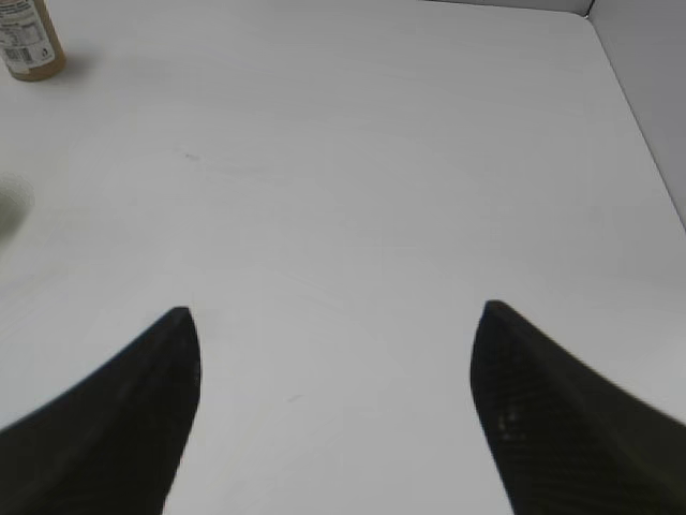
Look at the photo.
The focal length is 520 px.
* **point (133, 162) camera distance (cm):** 42.9
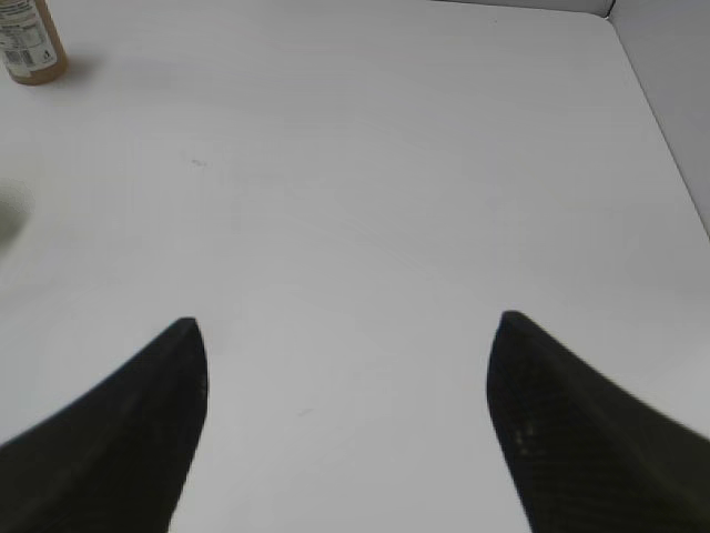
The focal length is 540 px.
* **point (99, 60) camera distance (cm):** 50.9
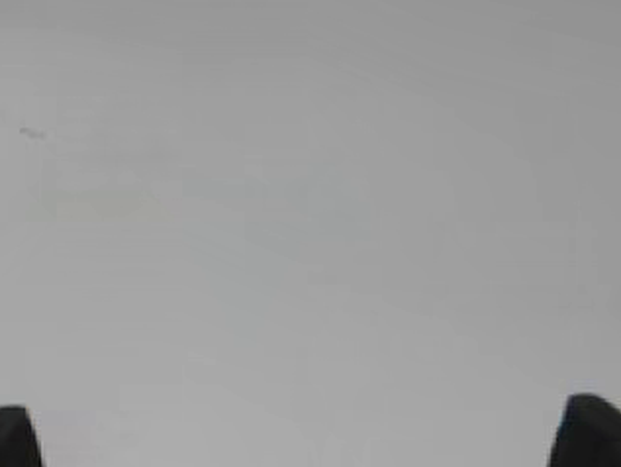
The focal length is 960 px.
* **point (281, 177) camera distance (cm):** 43.1
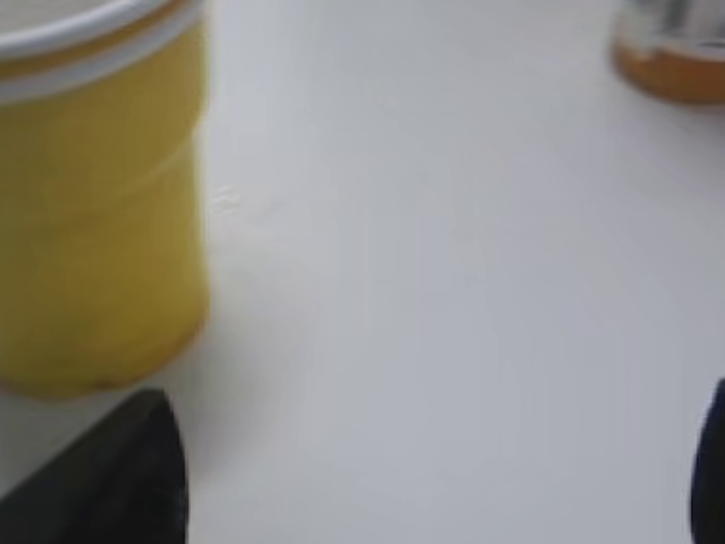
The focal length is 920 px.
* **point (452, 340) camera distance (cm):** 19.1
